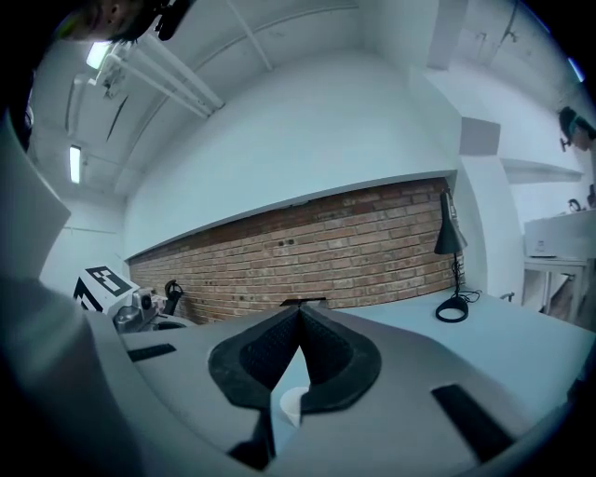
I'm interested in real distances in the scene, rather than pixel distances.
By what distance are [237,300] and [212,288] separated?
0.293 metres

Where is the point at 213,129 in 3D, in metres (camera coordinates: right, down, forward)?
(-0.866, -1.079, 1.064)

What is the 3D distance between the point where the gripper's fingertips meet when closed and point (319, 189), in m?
0.687

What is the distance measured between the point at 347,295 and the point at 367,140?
2.933ft

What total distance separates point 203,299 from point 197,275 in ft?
0.763

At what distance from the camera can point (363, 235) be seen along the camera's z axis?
75.7 centimetres

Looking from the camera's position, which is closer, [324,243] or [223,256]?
[324,243]

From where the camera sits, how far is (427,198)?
651 mm

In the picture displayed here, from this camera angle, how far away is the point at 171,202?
1159 millimetres

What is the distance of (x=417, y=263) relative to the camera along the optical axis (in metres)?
0.650

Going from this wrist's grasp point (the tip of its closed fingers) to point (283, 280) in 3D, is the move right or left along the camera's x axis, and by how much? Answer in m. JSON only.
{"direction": "left", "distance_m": 0.101}

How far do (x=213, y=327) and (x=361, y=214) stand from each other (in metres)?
0.833

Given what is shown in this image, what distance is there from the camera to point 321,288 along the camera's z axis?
31.56 inches

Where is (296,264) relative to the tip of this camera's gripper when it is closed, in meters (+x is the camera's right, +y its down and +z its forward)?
(-0.016, 0.116, 0.753)

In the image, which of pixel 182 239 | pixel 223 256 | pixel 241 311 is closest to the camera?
pixel 241 311

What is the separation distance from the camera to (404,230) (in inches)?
27.09

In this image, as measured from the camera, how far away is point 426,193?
65.3cm

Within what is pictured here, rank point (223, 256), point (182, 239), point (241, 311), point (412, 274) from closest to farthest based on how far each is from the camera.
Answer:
point (412, 274) < point (241, 311) < point (223, 256) < point (182, 239)

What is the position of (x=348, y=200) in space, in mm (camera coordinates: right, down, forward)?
(288, -215, 796)

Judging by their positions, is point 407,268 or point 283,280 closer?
point 407,268

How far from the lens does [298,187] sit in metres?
0.750

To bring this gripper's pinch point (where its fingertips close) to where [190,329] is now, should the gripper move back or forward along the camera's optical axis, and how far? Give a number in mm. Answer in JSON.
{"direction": "back", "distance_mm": 56}

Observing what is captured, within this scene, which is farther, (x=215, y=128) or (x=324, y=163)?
(x=215, y=128)

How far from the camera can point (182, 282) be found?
120.6 centimetres

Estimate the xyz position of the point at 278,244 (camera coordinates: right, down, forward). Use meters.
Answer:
(-0.140, 0.050, 0.904)

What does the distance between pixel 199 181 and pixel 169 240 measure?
0.747m

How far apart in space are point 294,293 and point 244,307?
436 mm
